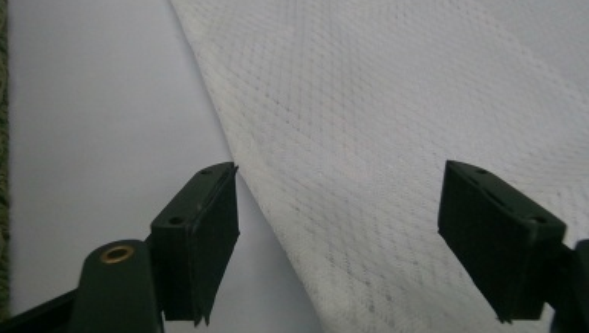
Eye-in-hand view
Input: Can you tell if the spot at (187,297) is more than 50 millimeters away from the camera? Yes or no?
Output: yes
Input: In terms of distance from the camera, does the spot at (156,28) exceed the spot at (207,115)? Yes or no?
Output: yes
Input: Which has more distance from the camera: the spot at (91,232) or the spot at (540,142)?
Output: the spot at (540,142)
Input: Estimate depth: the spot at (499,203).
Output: about 75 millimeters
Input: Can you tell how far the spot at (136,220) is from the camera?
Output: about 141 millimeters
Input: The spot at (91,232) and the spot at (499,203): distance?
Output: about 147 millimeters
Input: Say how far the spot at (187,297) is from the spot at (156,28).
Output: about 182 millimeters
